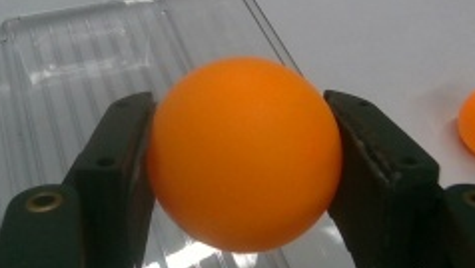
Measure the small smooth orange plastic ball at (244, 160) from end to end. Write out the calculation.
Physical size ≈ 3.3 cm
Edge pixels: (244, 59), (244, 251)
Size in the image = 251 - 59 = 192 px
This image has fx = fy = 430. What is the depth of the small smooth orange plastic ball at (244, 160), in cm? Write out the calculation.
Depth = focal length · physical size / size in the image = 430 · 3.3 / 192 = 7.4 cm
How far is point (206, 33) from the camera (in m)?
0.251
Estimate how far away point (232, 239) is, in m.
0.073
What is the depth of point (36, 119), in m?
0.207
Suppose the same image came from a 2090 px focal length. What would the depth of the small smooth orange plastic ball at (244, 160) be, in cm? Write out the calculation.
Depth = focal length · physical size / size in the image = 2090 · 3.3 / 192 = 35.9 cm
